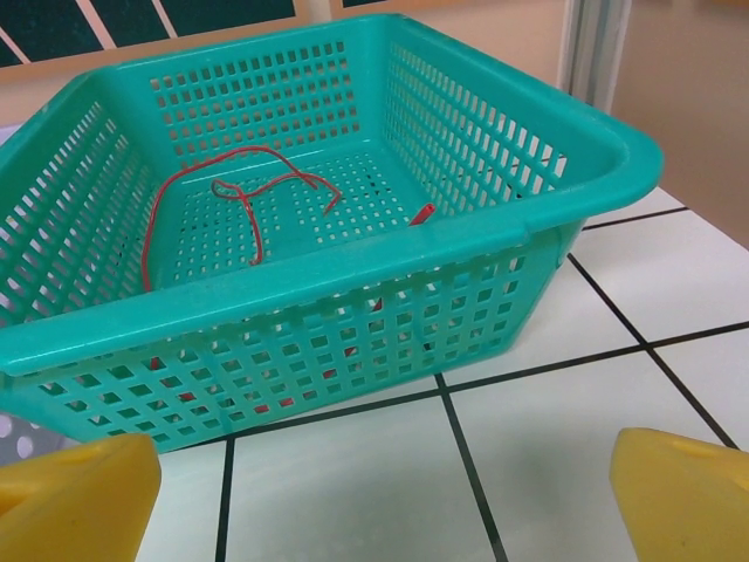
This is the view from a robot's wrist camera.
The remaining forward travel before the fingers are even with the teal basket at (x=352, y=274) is 43 mm.
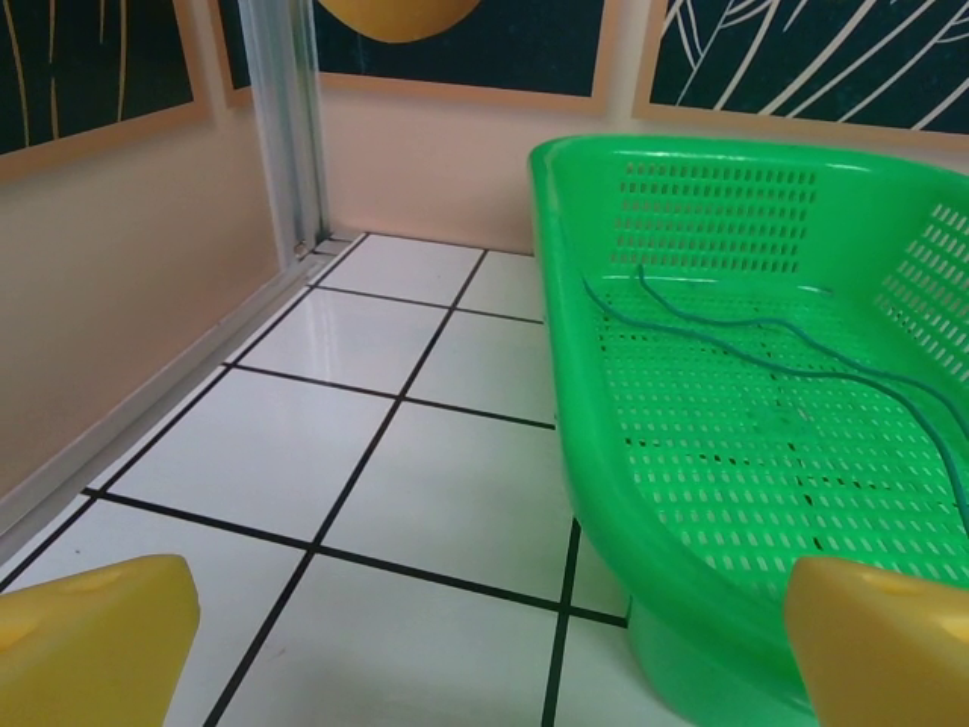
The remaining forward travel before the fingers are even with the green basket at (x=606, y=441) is 54 mm.
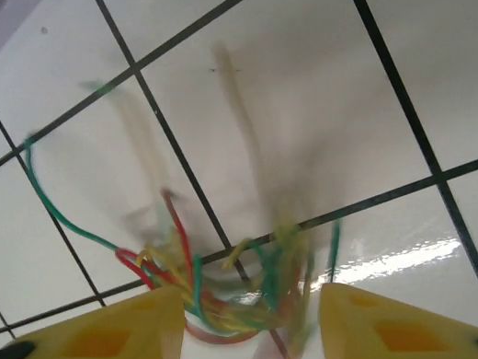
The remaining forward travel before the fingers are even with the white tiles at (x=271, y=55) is 87 mm.
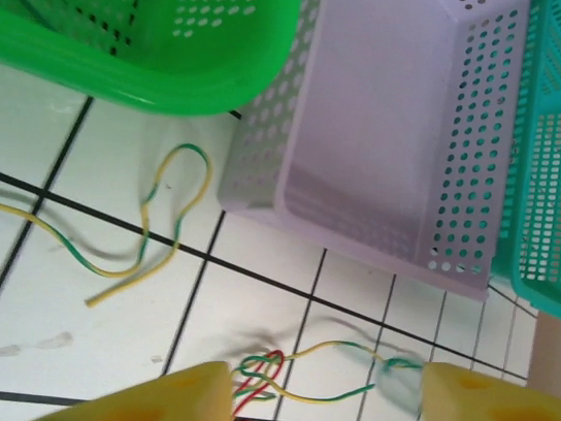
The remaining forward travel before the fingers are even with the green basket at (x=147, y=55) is 186 mm.
